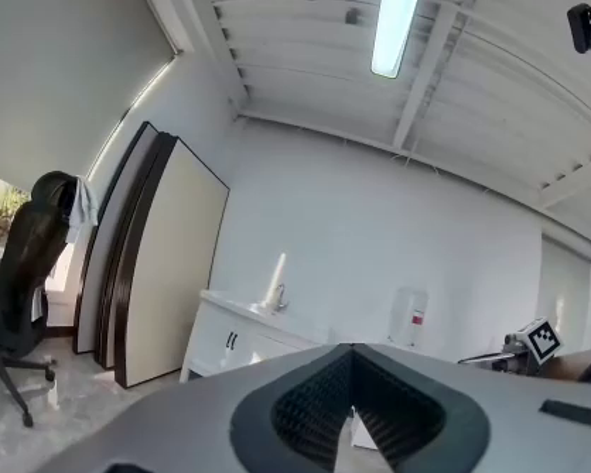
**How far apart are the point at <225, 140> and the point at <504, 237> in real space, point to point?**
About 3.59 meters.

**What distance is there between the point at <424, 270> and the point at <505, 160>?**
About 1.56 meters.

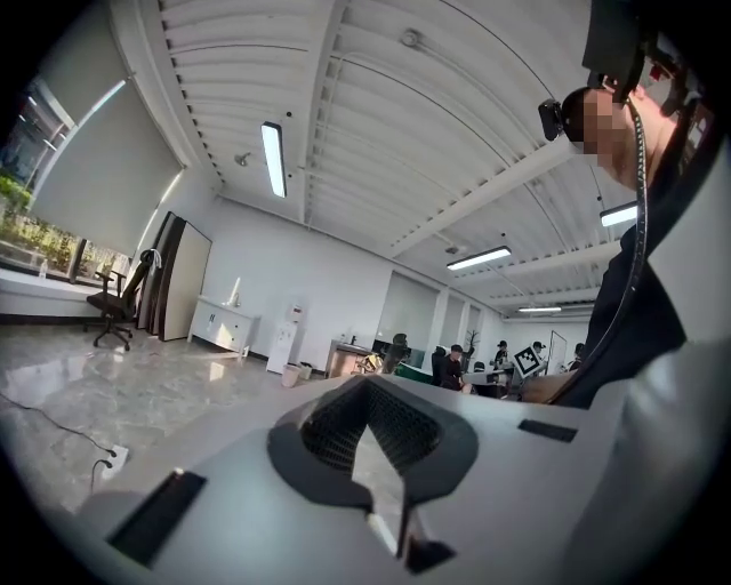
**How far apart are the point at <516, 298> and the point at <402, 367> in real space, point to point?**
About 3.70 meters.

**What distance is there between the point at <350, 335> and the point at <398, 237>?**
About 2.21 meters.

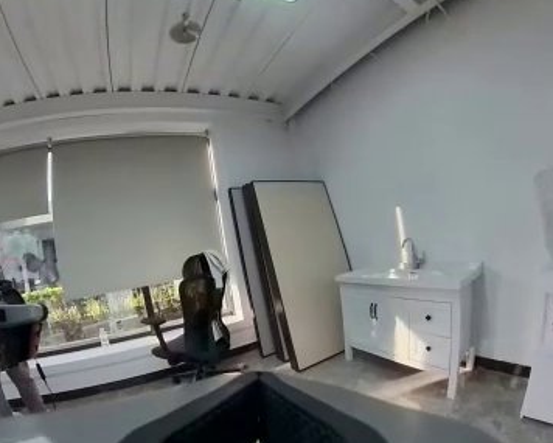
**How far apart are the point at <289, 216> and the point at <322, 66> in real space, point to point?**
About 1.68 meters.

**What distance is there between the point at <93, 229> and the point at <354, 148>?**
About 2.77 meters.

